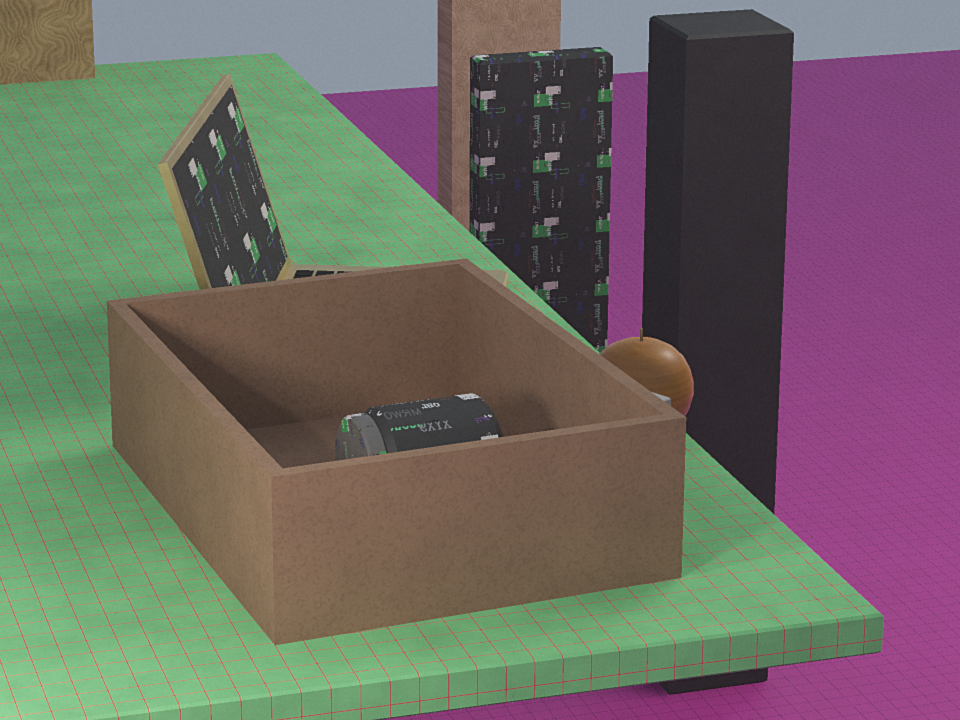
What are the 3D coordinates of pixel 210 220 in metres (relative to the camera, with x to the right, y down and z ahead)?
(-0.227, -0.118, 2.398)

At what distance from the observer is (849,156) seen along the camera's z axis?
6.134 meters

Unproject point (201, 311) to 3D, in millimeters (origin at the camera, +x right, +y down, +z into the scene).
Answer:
(-217, -38, 2216)

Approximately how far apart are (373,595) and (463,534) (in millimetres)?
73

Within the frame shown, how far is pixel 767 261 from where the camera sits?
3.471 meters

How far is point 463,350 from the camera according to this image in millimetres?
2303

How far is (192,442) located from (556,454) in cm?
27.1

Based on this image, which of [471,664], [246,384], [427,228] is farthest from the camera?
[427,228]

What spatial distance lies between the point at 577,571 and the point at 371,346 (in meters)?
0.391

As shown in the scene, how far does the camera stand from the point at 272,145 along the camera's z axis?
310.5 centimetres

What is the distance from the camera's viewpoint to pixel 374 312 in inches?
89.52

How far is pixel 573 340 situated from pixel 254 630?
0.357m

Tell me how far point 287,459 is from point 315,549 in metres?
0.331

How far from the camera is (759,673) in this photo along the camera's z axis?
3656 millimetres

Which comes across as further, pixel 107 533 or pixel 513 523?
pixel 107 533

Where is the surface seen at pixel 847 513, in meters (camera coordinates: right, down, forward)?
(0.544, 0.227, 4.211)

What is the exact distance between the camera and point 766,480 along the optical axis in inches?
140.48

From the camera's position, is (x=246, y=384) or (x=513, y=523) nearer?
(x=513, y=523)

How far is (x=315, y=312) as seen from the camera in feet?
7.394

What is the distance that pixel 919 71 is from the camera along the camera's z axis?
6.885 metres

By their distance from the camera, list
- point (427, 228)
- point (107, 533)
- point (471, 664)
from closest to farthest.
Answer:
point (471, 664) < point (107, 533) < point (427, 228)

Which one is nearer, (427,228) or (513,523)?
(513,523)

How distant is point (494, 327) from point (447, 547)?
0.356 m
